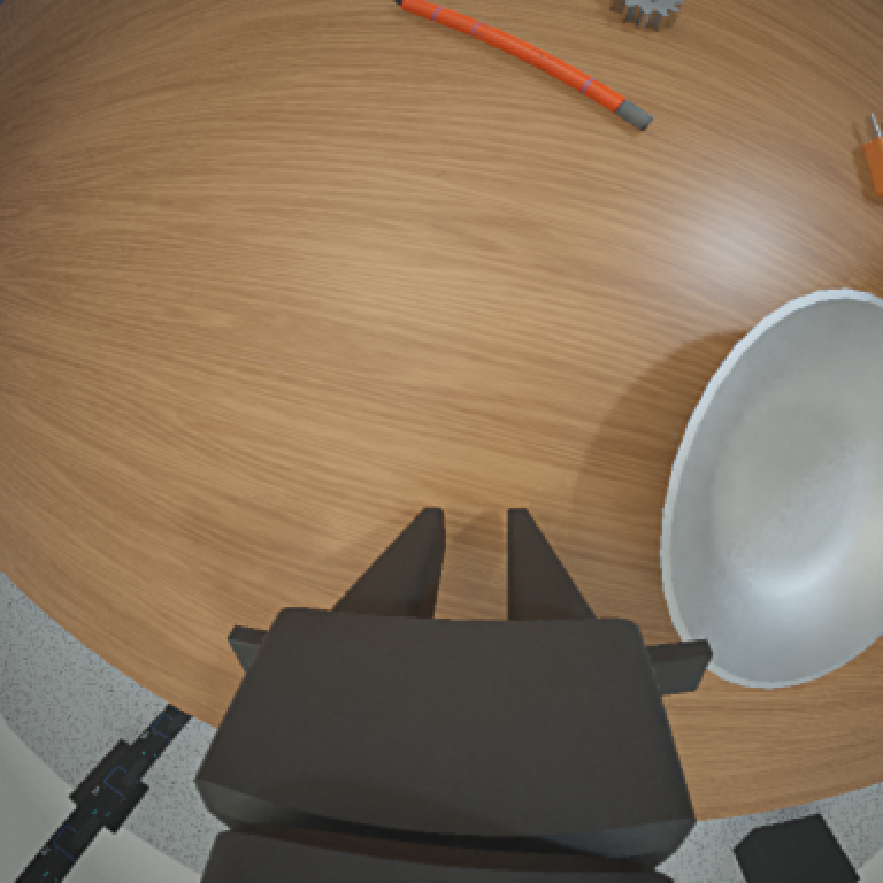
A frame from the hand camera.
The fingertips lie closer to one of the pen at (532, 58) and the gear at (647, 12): the pen.
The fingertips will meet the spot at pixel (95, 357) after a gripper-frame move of 19.8 centimeters to the left, 6.5 centimeters up and 3.1 centimeters forward.
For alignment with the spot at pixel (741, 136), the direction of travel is right.
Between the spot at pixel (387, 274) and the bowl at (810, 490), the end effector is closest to the spot at pixel (387, 274).
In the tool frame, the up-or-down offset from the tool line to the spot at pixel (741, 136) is 15.0 centimeters up.
